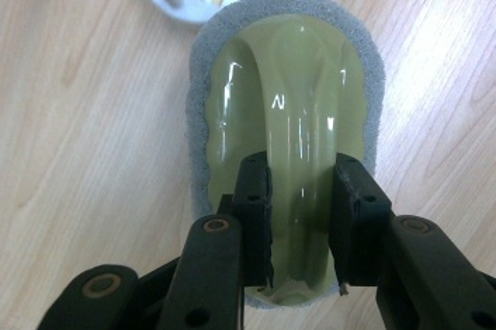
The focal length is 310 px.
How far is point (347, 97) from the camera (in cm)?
10.3
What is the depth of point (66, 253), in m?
0.213
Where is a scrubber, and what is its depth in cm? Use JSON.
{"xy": [285, 96], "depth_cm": 8.6}
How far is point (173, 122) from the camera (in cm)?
19.1
